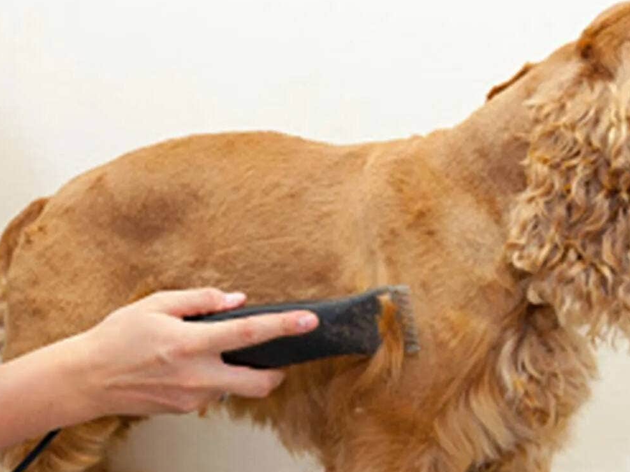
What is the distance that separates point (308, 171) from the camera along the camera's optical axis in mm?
1192

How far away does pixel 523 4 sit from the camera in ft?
5.02

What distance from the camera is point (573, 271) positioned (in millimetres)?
1021

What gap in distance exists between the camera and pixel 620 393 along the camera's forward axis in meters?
1.63

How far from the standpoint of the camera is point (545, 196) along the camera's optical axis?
103 centimetres

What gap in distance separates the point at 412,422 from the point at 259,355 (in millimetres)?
189

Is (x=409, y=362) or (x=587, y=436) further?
(x=587, y=436)

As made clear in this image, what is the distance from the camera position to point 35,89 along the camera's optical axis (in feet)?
5.25

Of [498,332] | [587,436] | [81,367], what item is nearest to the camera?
[81,367]

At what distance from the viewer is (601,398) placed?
1.63 meters

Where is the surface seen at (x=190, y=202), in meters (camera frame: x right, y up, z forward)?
(-0.14, 0.04, 1.22)

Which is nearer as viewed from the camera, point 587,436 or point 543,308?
point 543,308

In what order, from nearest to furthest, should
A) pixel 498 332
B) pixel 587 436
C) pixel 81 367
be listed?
1. pixel 81 367
2. pixel 498 332
3. pixel 587 436

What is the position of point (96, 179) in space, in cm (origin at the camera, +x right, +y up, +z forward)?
(-26, 7, 127)

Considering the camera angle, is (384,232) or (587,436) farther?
(587,436)

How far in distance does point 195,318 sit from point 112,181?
0.33 m

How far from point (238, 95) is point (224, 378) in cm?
69

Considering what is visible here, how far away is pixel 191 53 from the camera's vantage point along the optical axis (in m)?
1.57

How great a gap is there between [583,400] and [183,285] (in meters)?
0.47

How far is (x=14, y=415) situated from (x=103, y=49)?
2.65ft

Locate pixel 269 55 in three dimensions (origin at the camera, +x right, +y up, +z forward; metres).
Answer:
(-0.07, 0.27, 1.56)

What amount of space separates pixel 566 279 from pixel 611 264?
0.04 m

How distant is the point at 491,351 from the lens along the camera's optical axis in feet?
3.57
